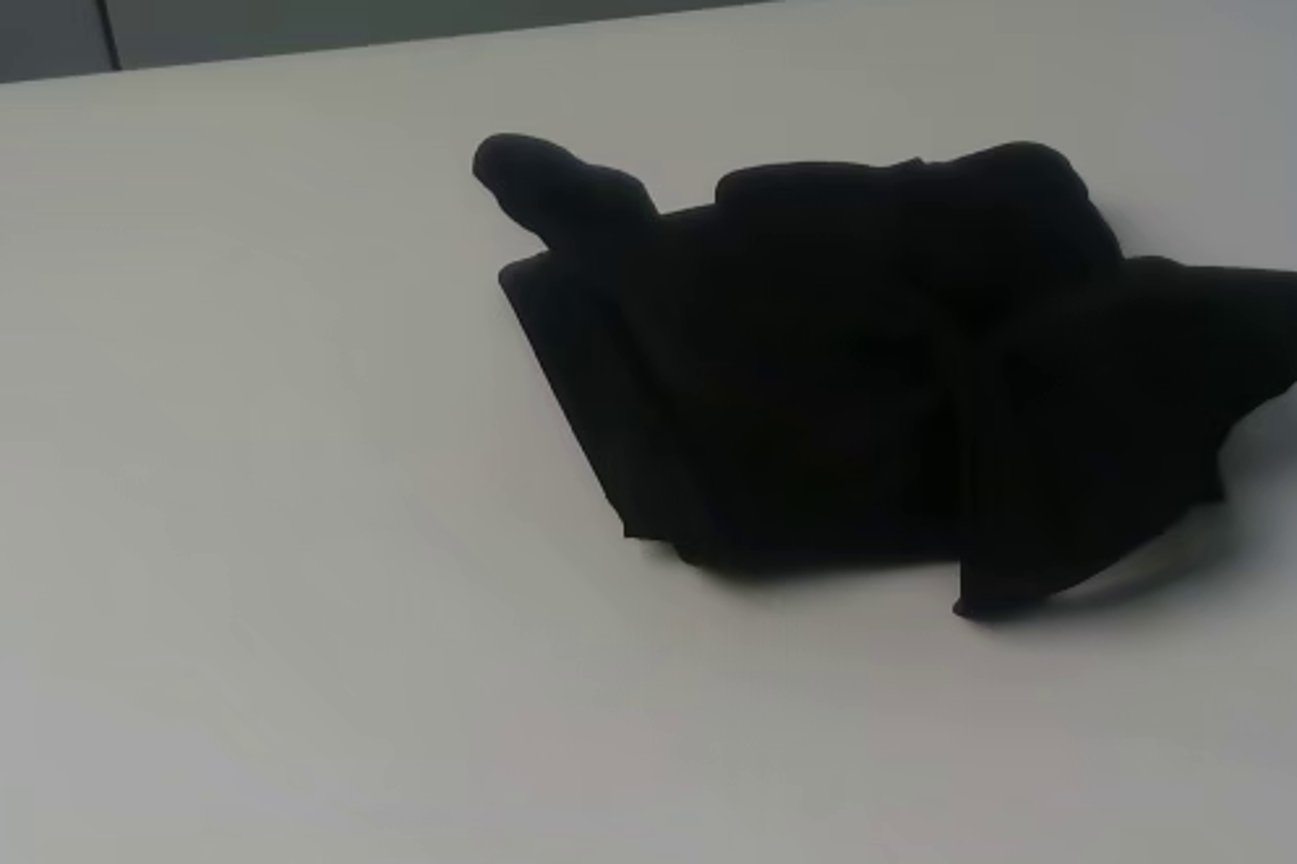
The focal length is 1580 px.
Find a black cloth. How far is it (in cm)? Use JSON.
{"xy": [914, 361], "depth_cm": 49.6}
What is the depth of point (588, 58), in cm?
68.3
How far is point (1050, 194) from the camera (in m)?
0.51
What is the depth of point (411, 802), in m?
0.45
